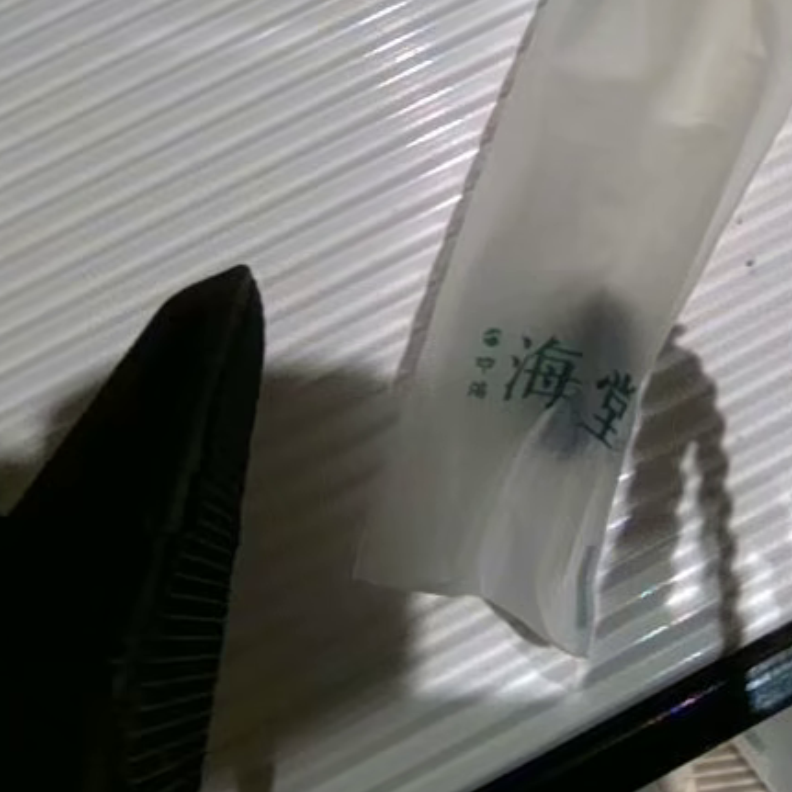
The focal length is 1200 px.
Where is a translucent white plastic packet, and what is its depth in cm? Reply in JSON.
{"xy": [677, 35], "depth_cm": 18.2}
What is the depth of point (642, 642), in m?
0.16
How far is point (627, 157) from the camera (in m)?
0.17
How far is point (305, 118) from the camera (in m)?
0.19
